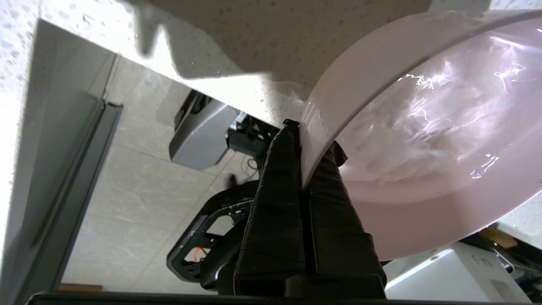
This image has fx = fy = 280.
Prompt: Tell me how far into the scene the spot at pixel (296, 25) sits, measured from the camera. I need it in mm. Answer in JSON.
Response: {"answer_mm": 192}

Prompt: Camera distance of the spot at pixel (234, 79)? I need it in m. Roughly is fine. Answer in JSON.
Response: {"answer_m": 0.21}

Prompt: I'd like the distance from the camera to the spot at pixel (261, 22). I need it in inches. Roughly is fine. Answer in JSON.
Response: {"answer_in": 7}

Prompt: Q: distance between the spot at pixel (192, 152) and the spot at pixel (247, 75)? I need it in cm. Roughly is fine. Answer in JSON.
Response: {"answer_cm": 89}

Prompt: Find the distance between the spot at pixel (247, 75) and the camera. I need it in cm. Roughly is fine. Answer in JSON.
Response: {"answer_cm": 21}

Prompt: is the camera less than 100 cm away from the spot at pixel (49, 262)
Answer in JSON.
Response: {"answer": true}

